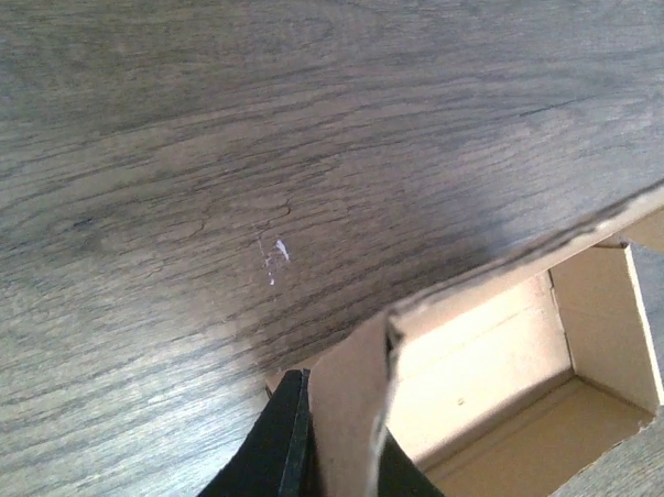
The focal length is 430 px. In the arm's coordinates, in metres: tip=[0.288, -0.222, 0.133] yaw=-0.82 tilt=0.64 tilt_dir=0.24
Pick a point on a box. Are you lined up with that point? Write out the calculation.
Box: pixel (505, 375)
Spot straight below the gripper: (230, 335)
Offset right in the picture ≈ 0.162 m
Offset up in the picture ≈ -0.030 m
Picture right, in the arm's axes = (cos(yaw), sin(yaw)) = (cos(-0.82), sin(-0.82)) = (0.682, -0.731)
Picture up, in the arm's axes = (-sin(yaw), cos(yaw)) = (0.731, 0.682)
Move = offset right · picture right + offset up · picture up = 0.162 · (0.682, -0.731) + (-0.030) · (0.731, 0.682) = (0.089, -0.139) m
Goal = tip + move = (0.288, -0.222) + (0.089, -0.139) = (0.377, -0.361) m
Distance to move = √(0.089² + (-0.139)²) = 0.165 m
Lined up (within 0.02 m)? 0.165 ≥ 0.02, so no
